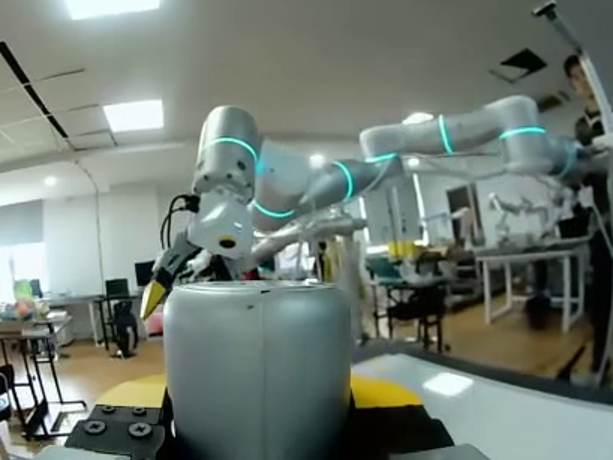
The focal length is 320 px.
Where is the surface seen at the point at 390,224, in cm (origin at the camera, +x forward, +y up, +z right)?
(481.7, 9.7, 130.6)

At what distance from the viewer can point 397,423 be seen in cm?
7.1

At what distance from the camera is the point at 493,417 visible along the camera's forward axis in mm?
324

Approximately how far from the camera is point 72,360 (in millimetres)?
2880

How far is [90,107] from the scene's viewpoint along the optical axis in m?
2.327

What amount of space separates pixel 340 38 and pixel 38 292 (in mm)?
4988

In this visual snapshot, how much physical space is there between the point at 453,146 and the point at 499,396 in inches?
21.91

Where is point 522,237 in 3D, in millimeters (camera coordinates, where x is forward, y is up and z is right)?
(3279, -63, 2694)

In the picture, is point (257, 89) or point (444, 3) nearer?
point (444, 3)

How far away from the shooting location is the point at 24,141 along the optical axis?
7.771ft

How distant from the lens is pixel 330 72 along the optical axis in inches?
107.91

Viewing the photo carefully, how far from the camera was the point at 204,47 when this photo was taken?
2038 millimetres

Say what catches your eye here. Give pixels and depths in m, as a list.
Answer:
- probe (260, 396): 0.065 m

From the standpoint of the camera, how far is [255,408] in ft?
0.211

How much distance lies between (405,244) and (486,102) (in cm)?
243.4

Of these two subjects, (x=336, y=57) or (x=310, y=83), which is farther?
(x=310, y=83)

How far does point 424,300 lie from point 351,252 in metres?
0.743

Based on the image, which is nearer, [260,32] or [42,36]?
[42,36]
